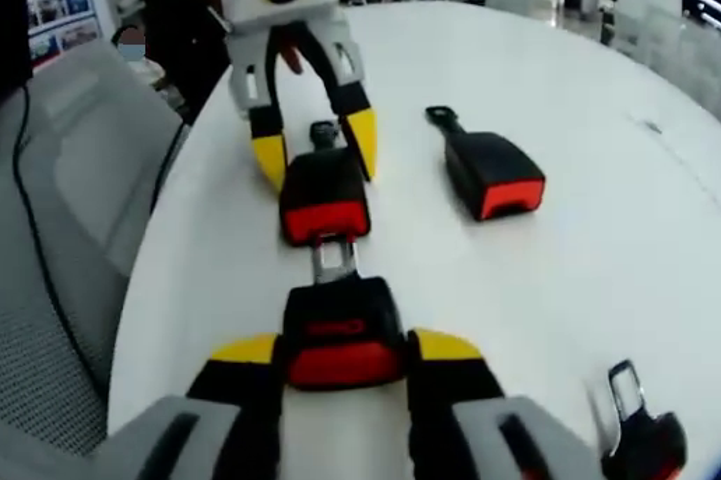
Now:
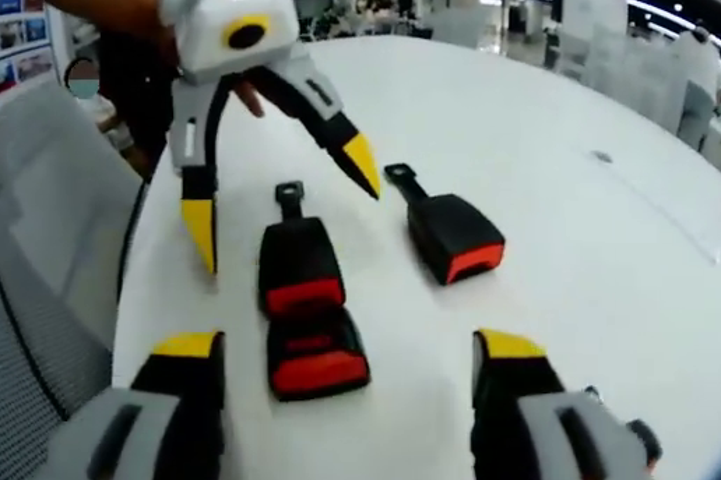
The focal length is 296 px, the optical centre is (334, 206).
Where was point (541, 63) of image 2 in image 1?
[597, 40]
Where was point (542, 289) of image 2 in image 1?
[583, 241]
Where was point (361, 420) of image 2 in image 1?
hidden
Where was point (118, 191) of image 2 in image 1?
[159, 134]
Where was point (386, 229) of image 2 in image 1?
[422, 164]
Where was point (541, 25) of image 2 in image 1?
[597, 4]
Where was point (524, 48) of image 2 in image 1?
[580, 25]
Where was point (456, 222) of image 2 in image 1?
[493, 157]
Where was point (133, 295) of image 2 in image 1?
[162, 223]
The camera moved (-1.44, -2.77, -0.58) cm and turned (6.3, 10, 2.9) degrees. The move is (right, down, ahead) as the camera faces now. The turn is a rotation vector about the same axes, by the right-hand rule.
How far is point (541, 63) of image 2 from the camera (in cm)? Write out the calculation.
Same point in image 1: (597, 40)
Lens distortion: too large to triangulate
Depth ≈ 360.0 cm
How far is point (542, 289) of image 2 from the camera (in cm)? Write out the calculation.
Same point in image 1: (583, 241)
Lens distortion: too large to triangulate
Depth ≈ 16.7 cm
